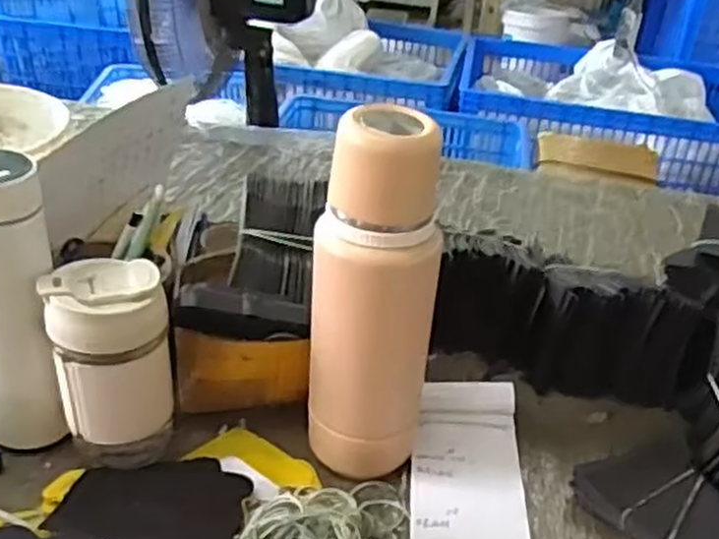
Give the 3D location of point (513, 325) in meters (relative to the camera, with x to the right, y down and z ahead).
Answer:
(0.147, 0.054, 0.721)

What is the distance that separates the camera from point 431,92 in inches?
105.25

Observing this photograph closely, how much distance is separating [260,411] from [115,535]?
0.597 ft

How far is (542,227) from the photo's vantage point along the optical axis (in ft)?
3.361

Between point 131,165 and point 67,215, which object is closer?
point 67,215

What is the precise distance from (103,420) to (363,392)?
0.194m

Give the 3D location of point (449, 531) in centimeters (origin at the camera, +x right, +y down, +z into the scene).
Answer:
(6.7, 19.4, 54.8)

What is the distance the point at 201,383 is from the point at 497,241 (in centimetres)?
33.0

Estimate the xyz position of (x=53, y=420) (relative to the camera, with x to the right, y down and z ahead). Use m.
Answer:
(-0.239, 0.120, 0.601)

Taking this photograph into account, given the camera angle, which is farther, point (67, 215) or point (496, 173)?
point (496, 173)

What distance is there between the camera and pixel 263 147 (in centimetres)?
120.5

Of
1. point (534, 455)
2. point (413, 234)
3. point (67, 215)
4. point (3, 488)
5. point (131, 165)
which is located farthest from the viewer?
point (131, 165)

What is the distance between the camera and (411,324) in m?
0.553

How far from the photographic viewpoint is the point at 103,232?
2.588 ft

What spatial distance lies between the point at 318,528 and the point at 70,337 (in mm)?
215

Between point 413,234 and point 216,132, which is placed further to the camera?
point 216,132

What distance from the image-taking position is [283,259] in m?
0.662

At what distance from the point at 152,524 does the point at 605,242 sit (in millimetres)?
694

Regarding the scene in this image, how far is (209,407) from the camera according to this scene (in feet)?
2.142

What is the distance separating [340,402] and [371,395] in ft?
0.077

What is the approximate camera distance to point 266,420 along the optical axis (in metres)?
0.659

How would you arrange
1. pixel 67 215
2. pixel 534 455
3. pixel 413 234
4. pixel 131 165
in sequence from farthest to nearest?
pixel 131 165 > pixel 67 215 > pixel 534 455 > pixel 413 234

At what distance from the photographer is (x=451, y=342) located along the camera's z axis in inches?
29.74
